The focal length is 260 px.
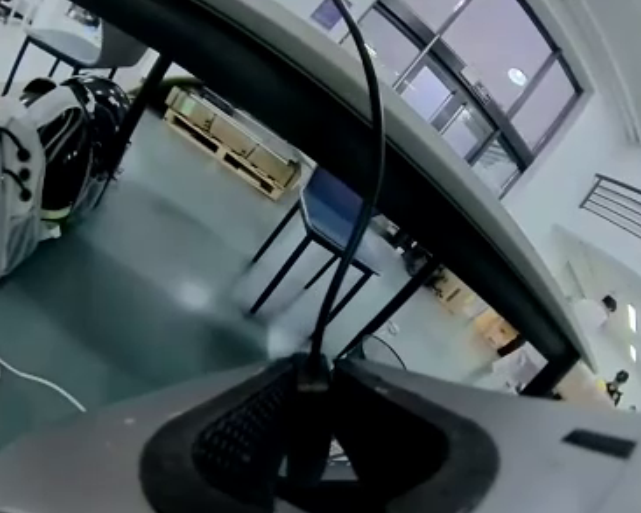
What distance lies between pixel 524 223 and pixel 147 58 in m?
5.534

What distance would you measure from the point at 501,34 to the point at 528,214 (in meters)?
2.811

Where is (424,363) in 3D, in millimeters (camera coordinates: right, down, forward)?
(718, 744, 1739)

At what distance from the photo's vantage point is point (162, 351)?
0.650 meters

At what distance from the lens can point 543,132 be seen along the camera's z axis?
11.406 feet

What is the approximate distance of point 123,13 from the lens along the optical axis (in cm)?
13.1

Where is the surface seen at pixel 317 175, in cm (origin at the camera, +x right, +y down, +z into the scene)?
(-0.9, -35.1, 112.1)

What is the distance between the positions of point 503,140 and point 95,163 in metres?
4.890

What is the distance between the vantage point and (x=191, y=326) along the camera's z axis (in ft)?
2.556

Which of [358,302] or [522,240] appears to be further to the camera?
[358,302]

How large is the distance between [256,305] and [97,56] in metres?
1.143

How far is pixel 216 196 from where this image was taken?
4.901 ft

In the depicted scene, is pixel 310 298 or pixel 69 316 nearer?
pixel 69 316

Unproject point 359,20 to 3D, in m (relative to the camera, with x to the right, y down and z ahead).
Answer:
(0.523, -2.861, 2.512)

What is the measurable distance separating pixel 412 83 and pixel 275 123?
3.839m

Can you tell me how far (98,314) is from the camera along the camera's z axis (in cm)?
57.6

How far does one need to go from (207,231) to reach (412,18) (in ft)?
12.128

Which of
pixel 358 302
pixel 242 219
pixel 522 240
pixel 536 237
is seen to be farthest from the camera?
pixel 536 237

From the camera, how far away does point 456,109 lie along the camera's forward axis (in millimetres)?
3268

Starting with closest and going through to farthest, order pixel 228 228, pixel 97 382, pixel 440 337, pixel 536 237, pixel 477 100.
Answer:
1. pixel 97 382
2. pixel 228 228
3. pixel 440 337
4. pixel 477 100
5. pixel 536 237

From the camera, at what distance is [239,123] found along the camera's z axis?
1890mm

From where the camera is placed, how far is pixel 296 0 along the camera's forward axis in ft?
7.254

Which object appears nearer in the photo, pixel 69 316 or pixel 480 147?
pixel 69 316
